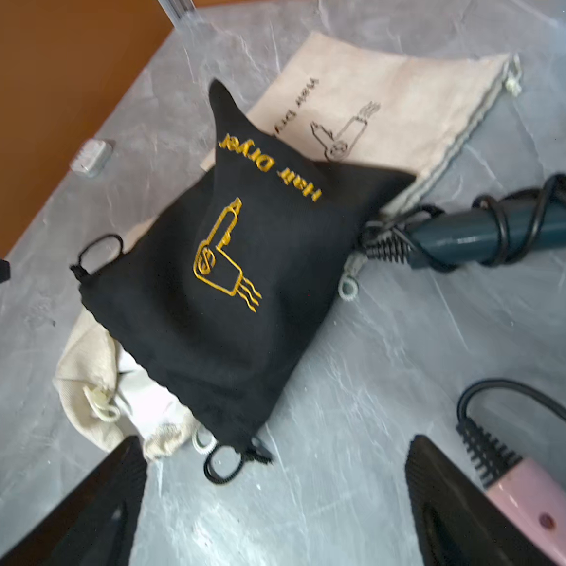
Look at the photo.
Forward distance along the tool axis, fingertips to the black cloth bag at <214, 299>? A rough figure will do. 0.14 metres
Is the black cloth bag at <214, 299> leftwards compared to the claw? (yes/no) yes
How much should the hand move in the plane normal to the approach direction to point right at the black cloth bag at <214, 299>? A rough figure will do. left by 0.04 metres; down by 0.04 metres
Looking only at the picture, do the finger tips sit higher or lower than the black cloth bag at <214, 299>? lower
